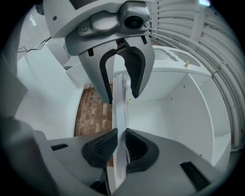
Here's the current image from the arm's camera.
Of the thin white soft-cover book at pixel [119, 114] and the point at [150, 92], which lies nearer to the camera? The thin white soft-cover book at pixel [119, 114] is closest.
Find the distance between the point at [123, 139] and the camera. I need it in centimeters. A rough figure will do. Around 9 centimetres.
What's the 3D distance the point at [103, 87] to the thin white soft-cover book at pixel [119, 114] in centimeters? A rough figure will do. They're about 6 centimetres apart.
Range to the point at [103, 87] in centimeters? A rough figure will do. I'd estimate 10 centimetres.
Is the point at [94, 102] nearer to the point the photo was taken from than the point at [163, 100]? No
